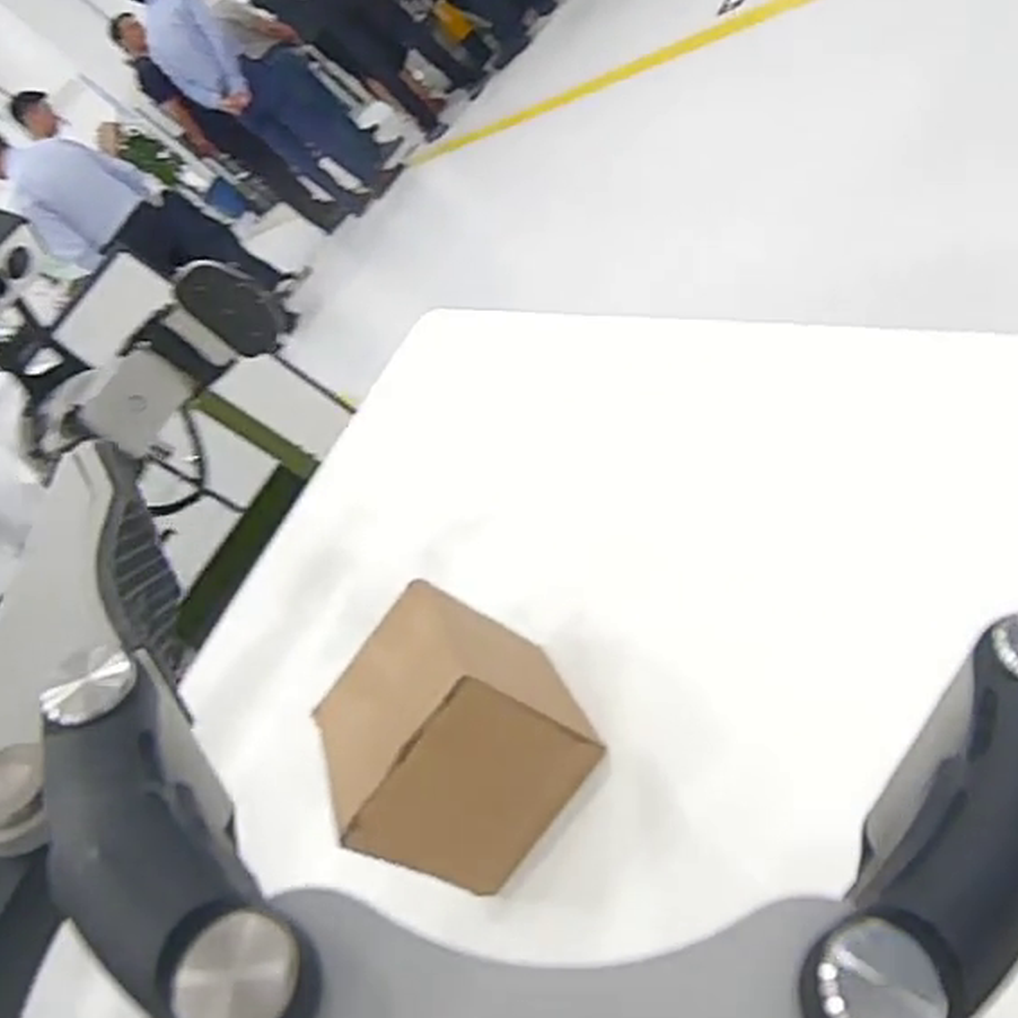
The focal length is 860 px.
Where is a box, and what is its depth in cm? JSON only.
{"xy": [456, 740], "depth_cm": 33.6}
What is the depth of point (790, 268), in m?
1.601
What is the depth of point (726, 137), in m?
2.117
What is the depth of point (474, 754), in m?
0.340
